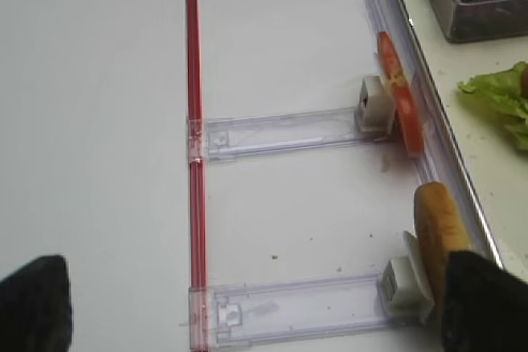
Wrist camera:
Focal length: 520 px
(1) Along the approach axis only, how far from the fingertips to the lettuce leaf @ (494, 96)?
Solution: approximately 27.3 centimetres
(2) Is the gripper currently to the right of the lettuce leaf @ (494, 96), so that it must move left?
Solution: no
